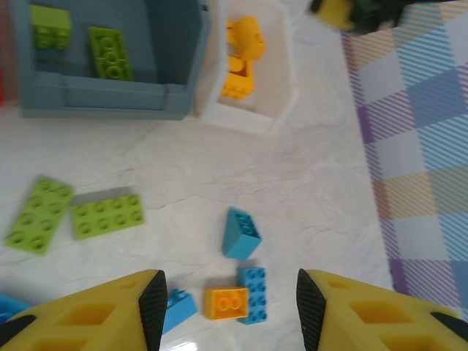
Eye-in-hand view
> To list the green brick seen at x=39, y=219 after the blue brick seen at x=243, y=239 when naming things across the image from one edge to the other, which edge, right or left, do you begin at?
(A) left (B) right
B
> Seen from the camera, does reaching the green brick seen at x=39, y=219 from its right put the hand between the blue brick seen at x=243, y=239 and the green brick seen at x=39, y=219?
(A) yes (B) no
A
